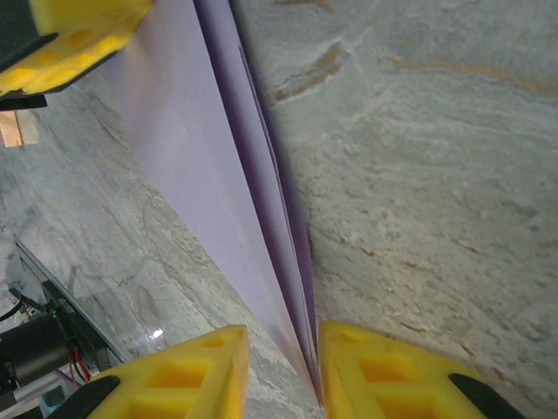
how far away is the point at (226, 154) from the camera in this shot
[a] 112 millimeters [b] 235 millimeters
a
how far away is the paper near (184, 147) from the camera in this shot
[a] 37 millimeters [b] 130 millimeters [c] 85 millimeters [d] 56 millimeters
b
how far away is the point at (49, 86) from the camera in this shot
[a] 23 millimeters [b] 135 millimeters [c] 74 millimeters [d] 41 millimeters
b
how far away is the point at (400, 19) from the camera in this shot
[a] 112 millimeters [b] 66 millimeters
b
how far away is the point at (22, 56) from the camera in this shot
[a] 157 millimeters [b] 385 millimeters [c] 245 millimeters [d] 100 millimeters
d
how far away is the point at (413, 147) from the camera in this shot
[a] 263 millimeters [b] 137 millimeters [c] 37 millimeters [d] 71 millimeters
d
